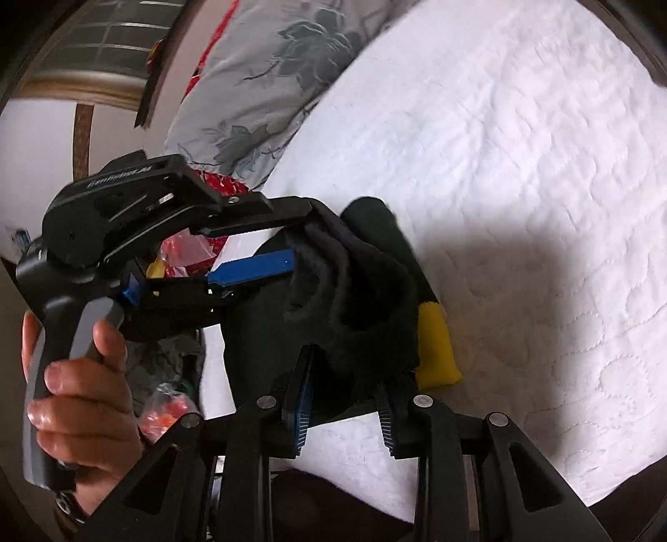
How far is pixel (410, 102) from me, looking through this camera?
169 millimeters
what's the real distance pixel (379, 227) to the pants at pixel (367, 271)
44 millimeters
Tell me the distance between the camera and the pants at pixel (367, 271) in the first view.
117 millimeters
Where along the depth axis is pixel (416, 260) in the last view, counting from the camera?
136 millimeters
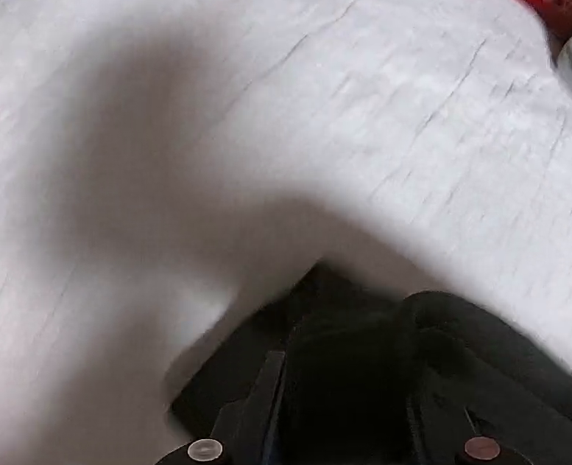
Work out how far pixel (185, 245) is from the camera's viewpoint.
258 millimeters
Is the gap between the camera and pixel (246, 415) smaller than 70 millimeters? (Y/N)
N
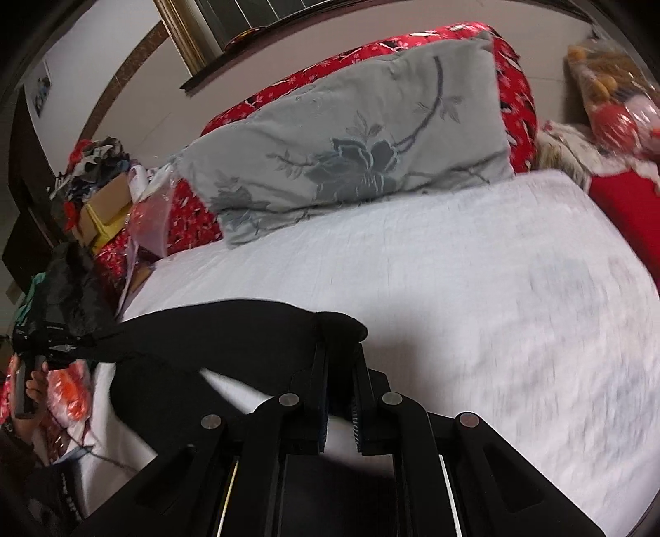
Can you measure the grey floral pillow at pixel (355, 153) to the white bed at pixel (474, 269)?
257 millimeters
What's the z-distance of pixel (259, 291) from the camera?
374 millimeters
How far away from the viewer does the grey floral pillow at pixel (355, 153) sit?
372 millimeters
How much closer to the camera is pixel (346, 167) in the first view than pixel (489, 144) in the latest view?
86 millimeters
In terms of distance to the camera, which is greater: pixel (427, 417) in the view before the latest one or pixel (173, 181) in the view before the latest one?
Pixel (173, 181) in the view before the latest one
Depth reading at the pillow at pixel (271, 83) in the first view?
337 millimeters
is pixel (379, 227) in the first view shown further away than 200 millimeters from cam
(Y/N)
N
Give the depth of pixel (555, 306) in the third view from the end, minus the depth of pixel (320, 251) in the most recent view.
-308 millimeters
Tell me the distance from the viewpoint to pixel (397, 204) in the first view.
163 millimeters
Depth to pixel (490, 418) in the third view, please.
154 millimeters
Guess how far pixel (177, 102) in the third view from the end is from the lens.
555 millimeters
